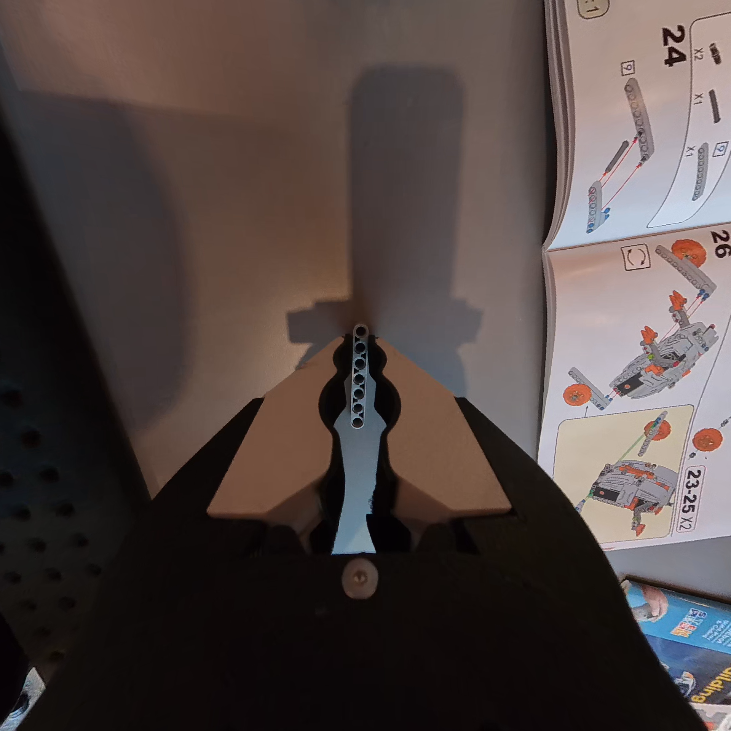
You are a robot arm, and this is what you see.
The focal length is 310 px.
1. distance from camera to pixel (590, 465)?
The camera is 17.5 centimeters from pixel (590, 465).
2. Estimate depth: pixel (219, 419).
16.9 centimeters or so.
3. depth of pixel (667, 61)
I'd say 10.8 centimeters.
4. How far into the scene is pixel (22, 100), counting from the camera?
Somewhere near 12.7 centimeters.
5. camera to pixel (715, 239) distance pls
13.8 centimeters or so.
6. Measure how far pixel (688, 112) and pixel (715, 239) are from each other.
Roughly 6.0 centimeters.
